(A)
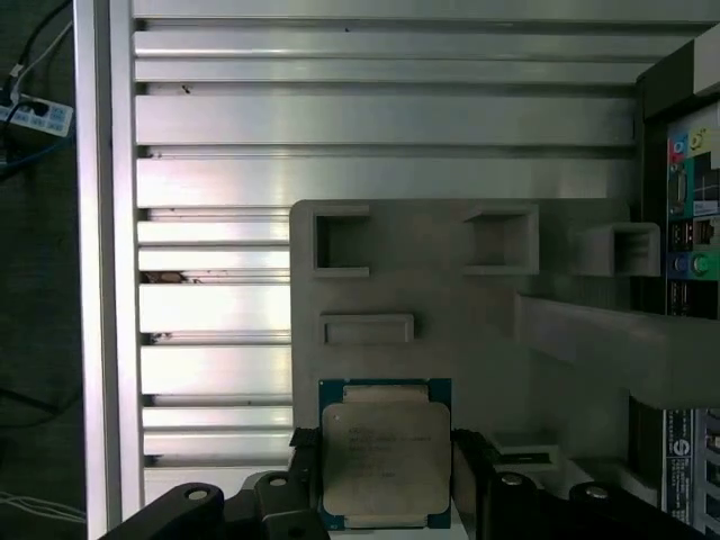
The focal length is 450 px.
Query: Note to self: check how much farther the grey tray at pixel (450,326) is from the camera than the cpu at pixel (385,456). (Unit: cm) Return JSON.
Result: {"answer_cm": 13.9}
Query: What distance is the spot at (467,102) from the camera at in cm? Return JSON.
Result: {"answer_cm": 28.3}
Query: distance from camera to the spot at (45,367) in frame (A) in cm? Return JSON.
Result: {"answer_cm": 109.2}
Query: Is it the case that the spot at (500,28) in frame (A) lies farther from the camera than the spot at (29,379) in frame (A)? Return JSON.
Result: {"answer": false}
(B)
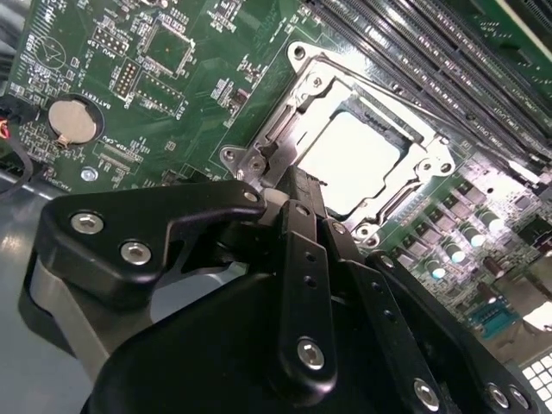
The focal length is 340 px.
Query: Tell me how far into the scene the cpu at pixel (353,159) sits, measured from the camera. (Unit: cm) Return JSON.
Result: {"answer_cm": 16.3}
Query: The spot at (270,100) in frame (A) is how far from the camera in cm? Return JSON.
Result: {"answer_cm": 28.0}
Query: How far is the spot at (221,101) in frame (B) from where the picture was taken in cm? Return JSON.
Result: {"answer_cm": 15.4}
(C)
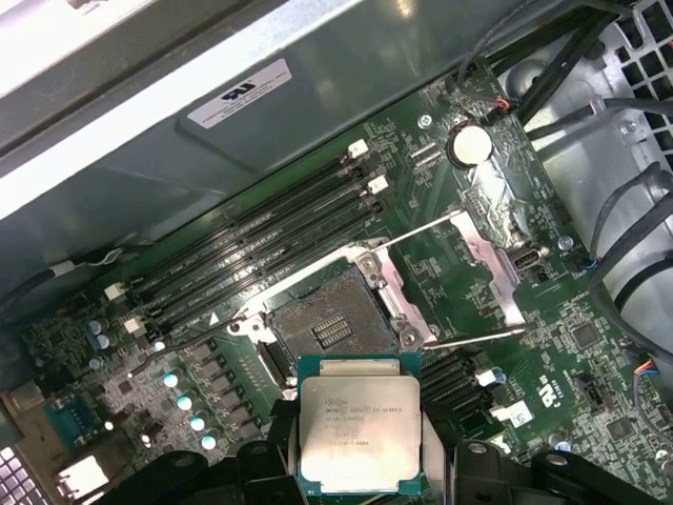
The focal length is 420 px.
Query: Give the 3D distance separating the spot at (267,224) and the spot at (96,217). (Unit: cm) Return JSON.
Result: {"answer_cm": 9.2}
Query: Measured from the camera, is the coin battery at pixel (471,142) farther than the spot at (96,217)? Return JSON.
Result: {"answer": true}
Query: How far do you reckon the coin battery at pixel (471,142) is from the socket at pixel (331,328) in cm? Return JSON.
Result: {"answer_cm": 12.6}
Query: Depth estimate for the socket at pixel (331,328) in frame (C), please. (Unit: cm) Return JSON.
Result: {"answer_cm": 23.3}
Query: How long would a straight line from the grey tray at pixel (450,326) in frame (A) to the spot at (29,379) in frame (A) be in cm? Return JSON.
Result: {"answer_cm": 121.8}
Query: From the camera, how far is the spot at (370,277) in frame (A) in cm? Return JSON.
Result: {"answer_cm": 27.9}
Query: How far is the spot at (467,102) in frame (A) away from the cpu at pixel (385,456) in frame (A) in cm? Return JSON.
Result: {"answer_cm": 22.8}
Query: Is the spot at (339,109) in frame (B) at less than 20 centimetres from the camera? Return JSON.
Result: {"answer": true}
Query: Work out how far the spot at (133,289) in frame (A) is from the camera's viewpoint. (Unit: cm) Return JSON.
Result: {"answer_cm": 28.1}
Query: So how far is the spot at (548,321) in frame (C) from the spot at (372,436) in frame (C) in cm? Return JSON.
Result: {"answer_cm": 14.1}
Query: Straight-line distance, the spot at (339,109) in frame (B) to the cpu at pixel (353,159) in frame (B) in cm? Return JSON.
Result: {"answer_cm": 2.5}
